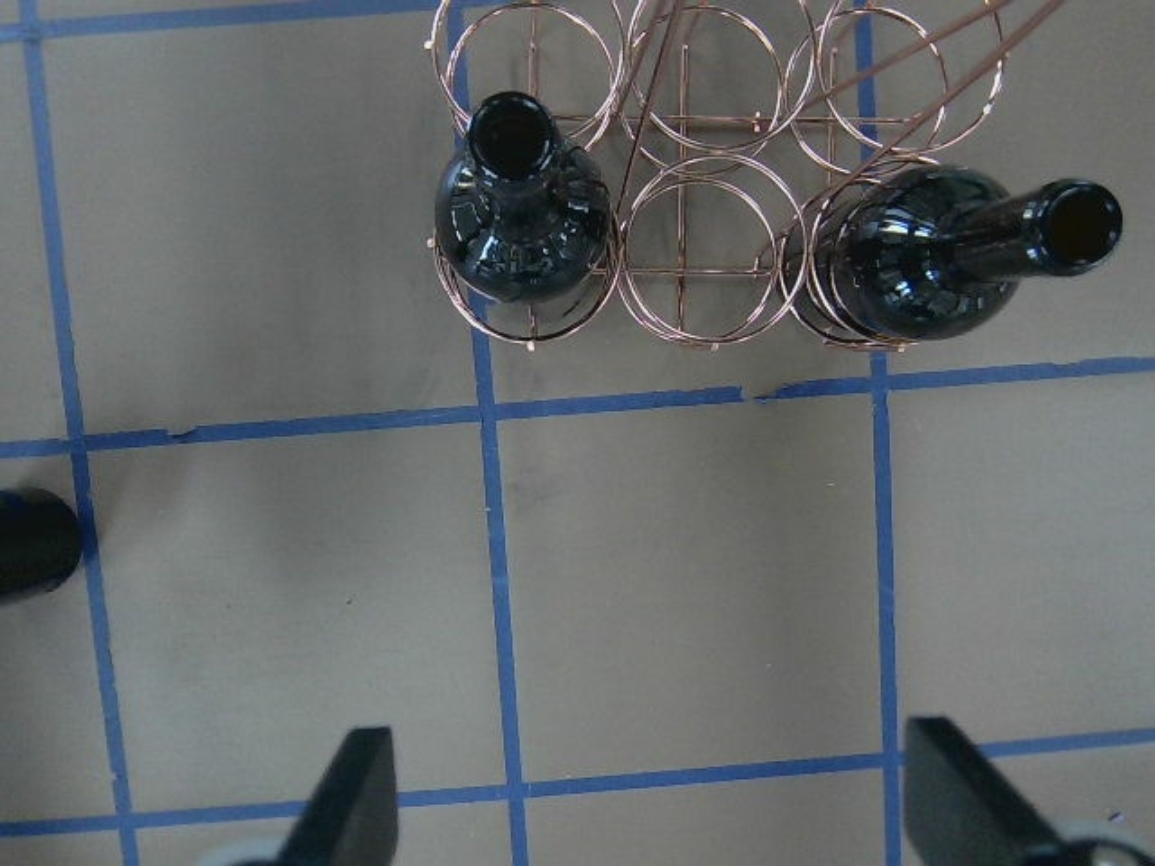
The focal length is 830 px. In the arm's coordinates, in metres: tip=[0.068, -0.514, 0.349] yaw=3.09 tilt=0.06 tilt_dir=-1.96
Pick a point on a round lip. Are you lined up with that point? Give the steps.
Round lip: pixel (518, 107)
Where the gripper would land: (592, 506)
Gap right in the picture ≈ -0.026 m
Gap up in the picture ≈ 0.150 m
Picture right, in the arm's axes = (cos(yaw), sin(yaw)) = (cos(3.09), sin(3.09)) = (-0.999, 0.052)
Picture up, in the arm's axes = (-sin(yaw), cos(yaw)) = (-0.052, -0.999)
Move = gap right × picture right + gap up × picture up = -0.026 × (-0.999, 0.052) + 0.150 × (-0.052, -0.999) = (0.018, -0.151) m
Goal = tip + move = (0.068, -0.514) + (0.018, -0.151) = (0.086, -0.665) m
Length of the move = √(0.018² + (-0.151)²) = 0.152 m
Lined up (within 0.02 m)? 0.152 ≥ 0.02, so no
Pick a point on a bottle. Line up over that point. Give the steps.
Bottle: pixel (524, 197)
Where the gripper would land: (592, 506)
Gap right in the picture ≈ -0.026 m
Gap up in the picture ≈ 0.130 m
Picture right, in the arm's axes = (cos(yaw), sin(yaw)) = (cos(3.09), sin(3.09)) = (-0.999, 0.052)
Picture up, in the arm's axes = (-sin(yaw), cos(yaw)) = (-0.052, -0.999)
Move = gap right × picture right + gap up × picture up = -0.026 × (-0.999, 0.052) + 0.130 × (-0.052, -0.999) = (0.019, -0.131) m
Goal = tip + move = (0.068, -0.514) + (0.019, -0.131) = (0.087, -0.645) m
Length of the move = √(0.019² + (-0.131)²) = 0.132 m
Lined up already (within 0.02 m)? 0.132 ≥ 0.02, so no
